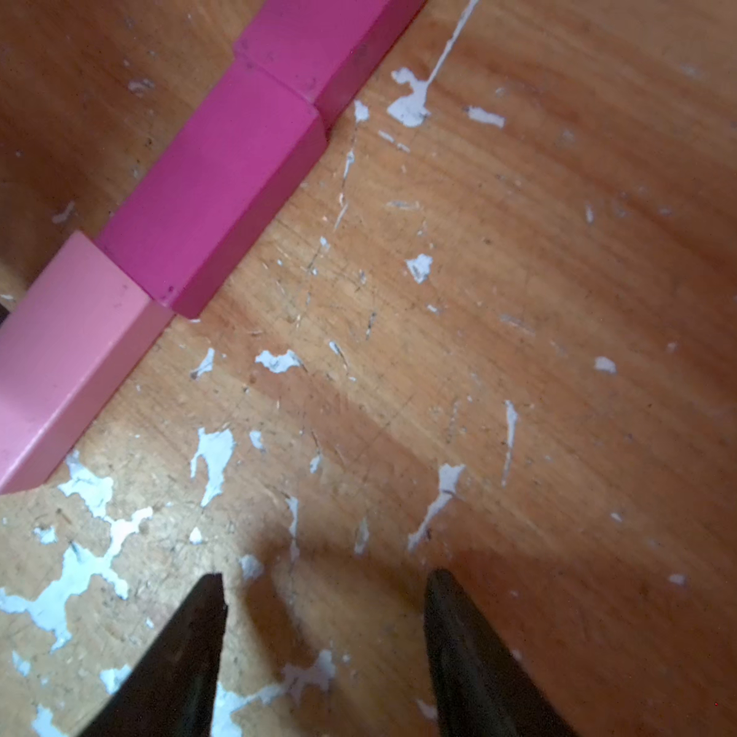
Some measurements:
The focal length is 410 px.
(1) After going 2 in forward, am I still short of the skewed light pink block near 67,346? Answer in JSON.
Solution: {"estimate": false}
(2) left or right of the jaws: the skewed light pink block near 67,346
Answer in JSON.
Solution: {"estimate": "left"}
